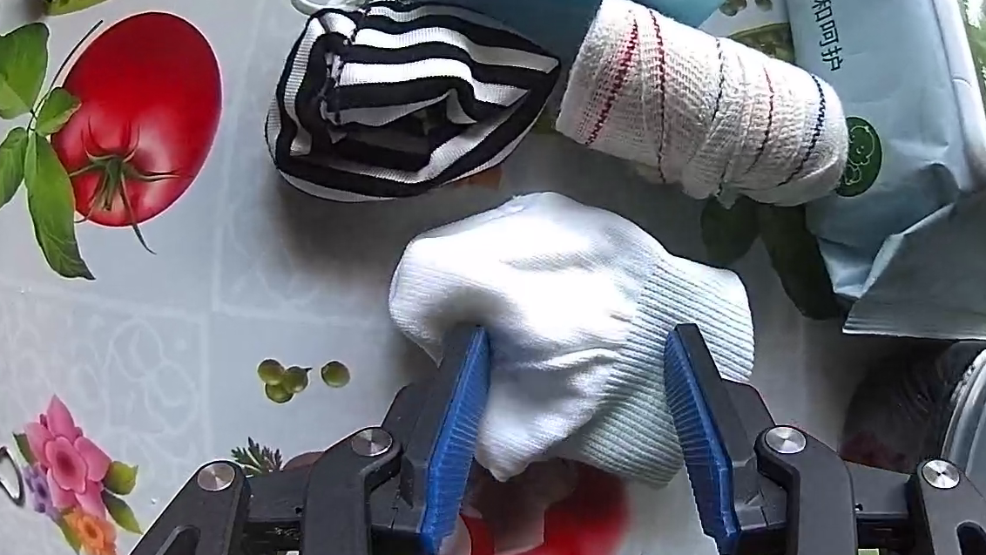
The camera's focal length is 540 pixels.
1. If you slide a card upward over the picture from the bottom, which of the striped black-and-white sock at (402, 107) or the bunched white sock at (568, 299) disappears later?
the striped black-and-white sock
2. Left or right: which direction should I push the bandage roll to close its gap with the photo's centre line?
left
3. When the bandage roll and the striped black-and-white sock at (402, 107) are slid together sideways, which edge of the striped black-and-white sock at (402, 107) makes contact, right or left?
right
